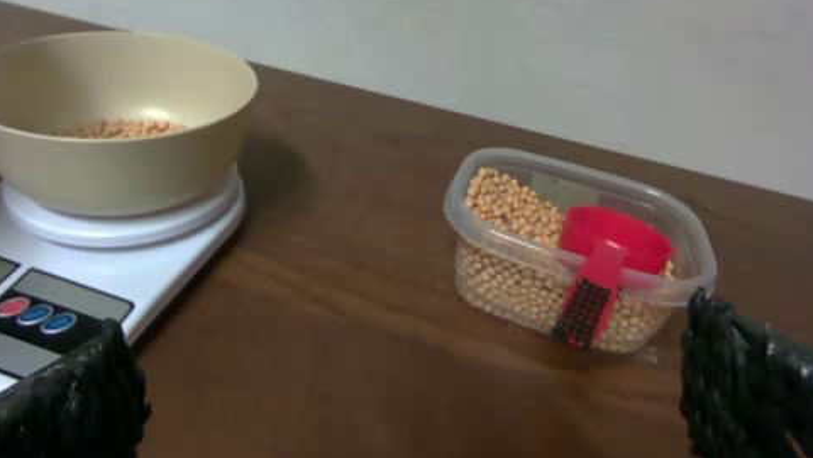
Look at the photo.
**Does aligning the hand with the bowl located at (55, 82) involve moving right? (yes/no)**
no

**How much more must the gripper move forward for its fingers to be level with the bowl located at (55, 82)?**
Roughly 0.290 m ahead of the tips.

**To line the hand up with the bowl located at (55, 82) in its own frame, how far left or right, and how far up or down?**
Go 0.234 m left and 0.029 m down.

